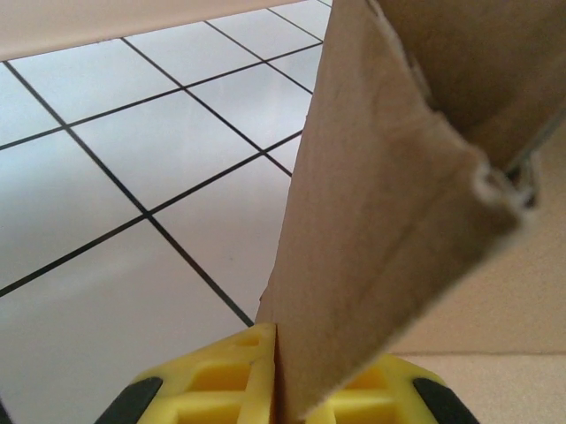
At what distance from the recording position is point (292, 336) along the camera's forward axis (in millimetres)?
74

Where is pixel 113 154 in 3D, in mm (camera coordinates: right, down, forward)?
(-115, -41, 238)

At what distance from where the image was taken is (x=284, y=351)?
0.076 metres

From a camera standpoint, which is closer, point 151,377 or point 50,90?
point 151,377

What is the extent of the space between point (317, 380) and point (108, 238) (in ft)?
0.563

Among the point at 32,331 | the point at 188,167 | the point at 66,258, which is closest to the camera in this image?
the point at 32,331

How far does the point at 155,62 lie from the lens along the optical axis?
1.047 feet

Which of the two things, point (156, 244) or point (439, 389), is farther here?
point (156, 244)

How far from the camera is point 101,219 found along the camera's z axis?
0.669 ft

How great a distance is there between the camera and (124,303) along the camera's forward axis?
0.176m

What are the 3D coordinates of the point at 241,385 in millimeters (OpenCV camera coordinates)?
(-8, 36, 73)

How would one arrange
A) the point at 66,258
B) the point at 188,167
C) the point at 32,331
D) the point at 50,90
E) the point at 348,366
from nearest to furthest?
1. the point at 348,366
2. the point at 32,331
3. the point at 66,258
4. the point at 188,167
5. the point at 50,90

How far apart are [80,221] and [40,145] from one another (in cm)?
7.3

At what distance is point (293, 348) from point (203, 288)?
0.412ft

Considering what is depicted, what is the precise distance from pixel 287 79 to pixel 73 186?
21.9 centimetres

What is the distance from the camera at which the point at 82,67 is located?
0.961ft

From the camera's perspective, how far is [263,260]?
20.8cm

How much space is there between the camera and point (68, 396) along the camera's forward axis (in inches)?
5.78

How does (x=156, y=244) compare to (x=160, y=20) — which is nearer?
(x=156, y=244)

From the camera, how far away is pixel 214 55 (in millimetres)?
346

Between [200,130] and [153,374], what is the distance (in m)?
0.227

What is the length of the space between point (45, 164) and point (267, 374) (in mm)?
221

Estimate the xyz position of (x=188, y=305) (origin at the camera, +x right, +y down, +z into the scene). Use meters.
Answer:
(-0.048, 0.047, 0.182)
